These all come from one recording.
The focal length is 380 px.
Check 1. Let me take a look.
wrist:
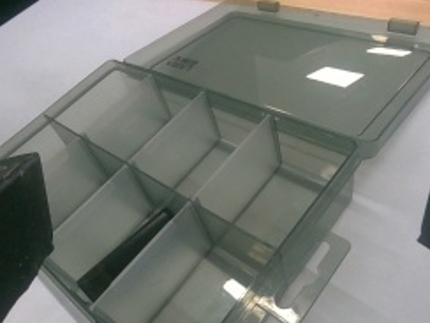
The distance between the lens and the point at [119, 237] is 21.9cm.
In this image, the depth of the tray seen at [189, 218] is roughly 18.0cm.
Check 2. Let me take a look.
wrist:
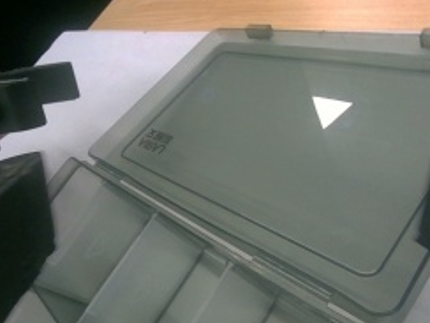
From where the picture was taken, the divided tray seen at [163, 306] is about 18.6cm away.
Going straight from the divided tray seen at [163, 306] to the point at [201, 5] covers 31.0cm.
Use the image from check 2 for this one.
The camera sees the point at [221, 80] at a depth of 26.8cm.
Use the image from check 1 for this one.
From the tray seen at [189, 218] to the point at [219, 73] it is 15.4cm.
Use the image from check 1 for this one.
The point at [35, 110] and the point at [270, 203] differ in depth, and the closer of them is the point at [270, 203].
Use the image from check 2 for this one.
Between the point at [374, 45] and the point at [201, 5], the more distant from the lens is the point at [201, 5].
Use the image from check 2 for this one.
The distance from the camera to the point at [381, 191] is 16.4cm.
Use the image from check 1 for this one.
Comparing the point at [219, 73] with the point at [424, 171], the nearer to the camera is the point at [424, 171].
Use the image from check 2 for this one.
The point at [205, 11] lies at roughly 38.5cm from the camera.
